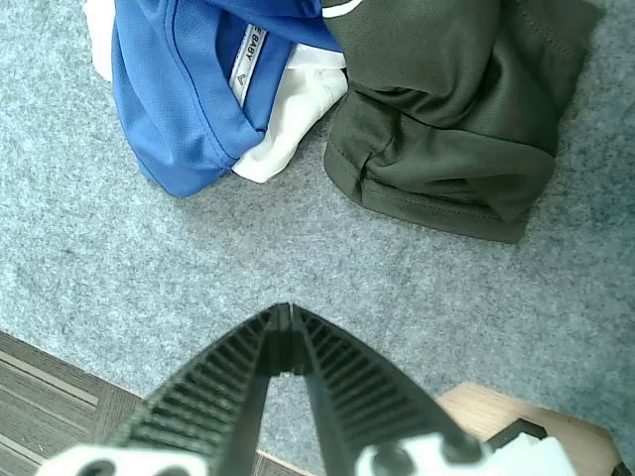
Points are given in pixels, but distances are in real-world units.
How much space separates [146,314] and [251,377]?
0.710 ft

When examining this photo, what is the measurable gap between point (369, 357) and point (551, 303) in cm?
16.7

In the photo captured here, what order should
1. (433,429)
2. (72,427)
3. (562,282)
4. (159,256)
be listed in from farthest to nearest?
(72,427) > (159,256) > (562,282) > (433,429)

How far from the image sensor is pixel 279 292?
267 mm

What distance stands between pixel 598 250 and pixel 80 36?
32.8 centimetres

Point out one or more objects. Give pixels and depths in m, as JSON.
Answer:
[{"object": "olive shirt", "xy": [457, 109], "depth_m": 0.206}, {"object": "white shirt", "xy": [289, 124], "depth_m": 0.235}, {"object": "blue shirt", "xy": [190, 89], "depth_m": 0.222}]

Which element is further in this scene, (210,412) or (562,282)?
(562,282)

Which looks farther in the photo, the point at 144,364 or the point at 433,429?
the point at 144,364

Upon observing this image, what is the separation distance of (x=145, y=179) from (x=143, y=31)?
97 millimetres

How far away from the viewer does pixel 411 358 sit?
25.0 cm

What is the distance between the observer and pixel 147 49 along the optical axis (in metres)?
0.217

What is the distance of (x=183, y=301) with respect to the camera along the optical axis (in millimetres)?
284

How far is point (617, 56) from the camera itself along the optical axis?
21.4cm

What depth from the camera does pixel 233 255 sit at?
10.76 inches

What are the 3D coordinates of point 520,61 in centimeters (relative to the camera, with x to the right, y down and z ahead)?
(8.6, -7.5, 18.9)

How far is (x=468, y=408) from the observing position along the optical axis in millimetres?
249

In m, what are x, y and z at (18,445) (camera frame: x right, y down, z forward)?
(-0.835, 0.580, 1.252)

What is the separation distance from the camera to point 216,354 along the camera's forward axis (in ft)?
0.346
